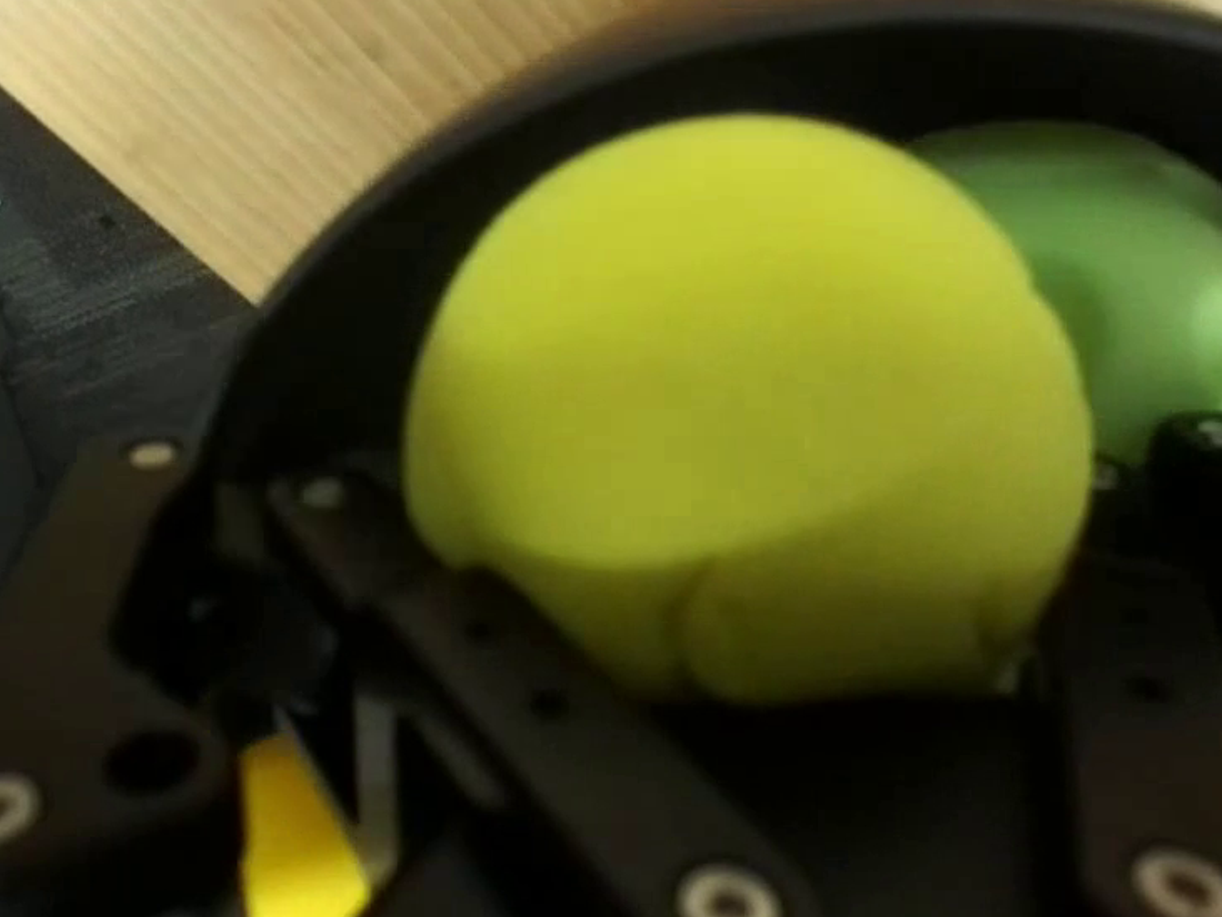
Q: Compared to 2 centimeters, is the yellow-green fruit seen at (x=752, y=413) wider? Yes or no?
A: yes
